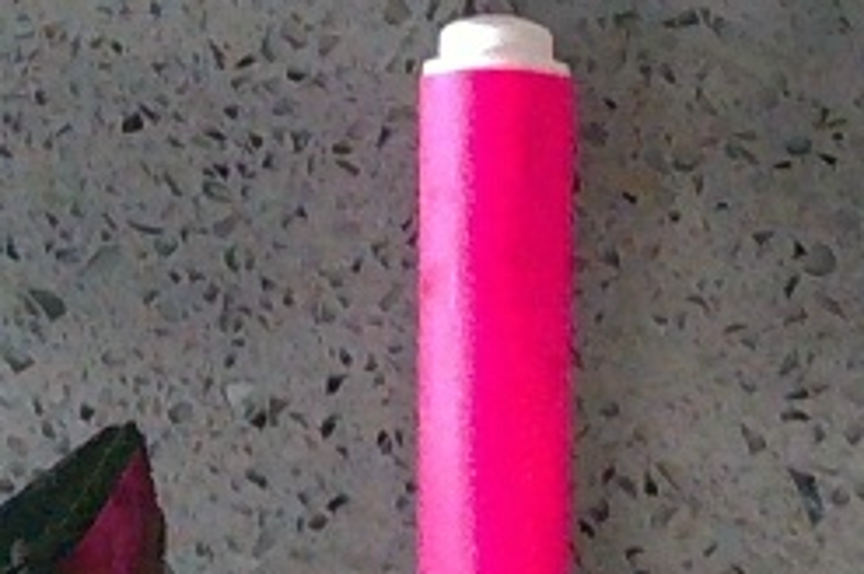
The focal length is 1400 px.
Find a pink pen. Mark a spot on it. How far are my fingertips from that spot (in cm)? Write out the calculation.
Where the fingertips would meet: at (698, 477), depth ~ 10.0 cm
Pink pen: at (498, 92), depth ~ 13.6 cm
Ahead = object depth - fingertip depth = 13.6 - 10.0 = 3.6 cm
Right of the fingertips ~ -1.7 cm
Down from the fingertips ~ -2.9 cm
Straight-line distance = sqrt(ahead**2 + right**2 + down**2) = sqrt(3.6**2 + (-1.7)**2 + (-2.9)**2) = 4.9 cm
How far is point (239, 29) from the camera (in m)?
0.152
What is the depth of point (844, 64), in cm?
14.5
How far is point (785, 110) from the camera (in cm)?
14.5
